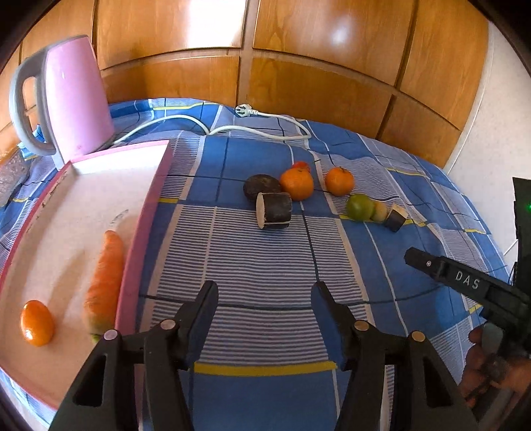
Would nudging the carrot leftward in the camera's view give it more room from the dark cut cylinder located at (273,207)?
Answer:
yes
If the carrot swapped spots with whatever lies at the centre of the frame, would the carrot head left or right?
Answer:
right
